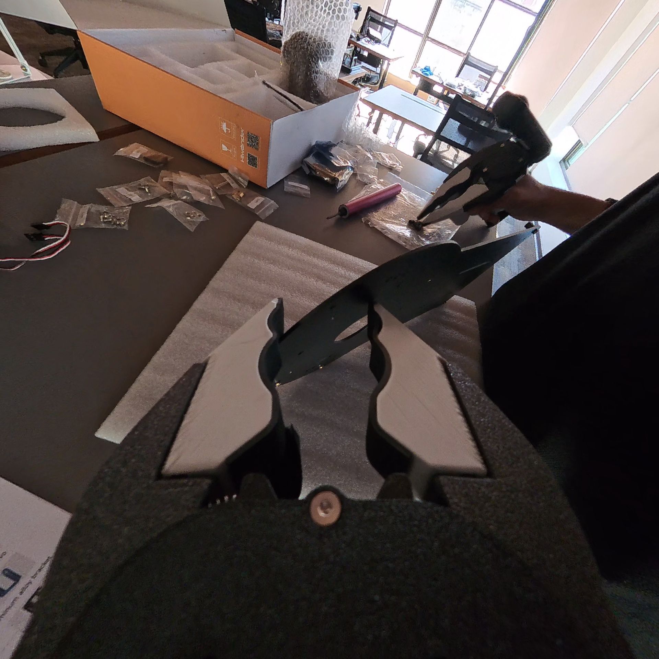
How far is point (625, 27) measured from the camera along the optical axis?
3639 mm

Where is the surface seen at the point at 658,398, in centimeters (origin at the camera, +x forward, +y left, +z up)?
(17.2, -20.4, -4.3)

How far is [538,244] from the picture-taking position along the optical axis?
119.34 inches

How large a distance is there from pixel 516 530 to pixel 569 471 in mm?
220

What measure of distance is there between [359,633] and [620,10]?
21.887 feet

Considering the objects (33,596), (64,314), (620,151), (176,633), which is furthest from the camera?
(620,151)

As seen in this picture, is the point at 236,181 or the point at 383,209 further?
the point at 383,209

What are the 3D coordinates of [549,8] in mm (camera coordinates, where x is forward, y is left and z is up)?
(3853, -3063, 4474)

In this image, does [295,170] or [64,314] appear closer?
[64,314]

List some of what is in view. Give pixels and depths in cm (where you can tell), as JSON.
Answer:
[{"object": "flat black plate", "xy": [385, 303]}, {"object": "white foam sheet", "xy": [285, 264], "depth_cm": 32.7}, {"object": "orange box", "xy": [185, 107], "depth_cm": 36.7}, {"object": "dark table", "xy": [89, 303], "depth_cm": 24.0}]

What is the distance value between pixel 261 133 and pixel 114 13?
17.12 inches

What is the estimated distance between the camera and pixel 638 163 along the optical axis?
2.32 meters

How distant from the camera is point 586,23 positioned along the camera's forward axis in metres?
3.81

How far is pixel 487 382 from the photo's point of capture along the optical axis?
0.30 meters

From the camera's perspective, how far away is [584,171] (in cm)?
303.9

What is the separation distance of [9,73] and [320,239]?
1.24 meters

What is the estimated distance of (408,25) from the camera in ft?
14.82

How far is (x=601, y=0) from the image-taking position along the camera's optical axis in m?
3.65
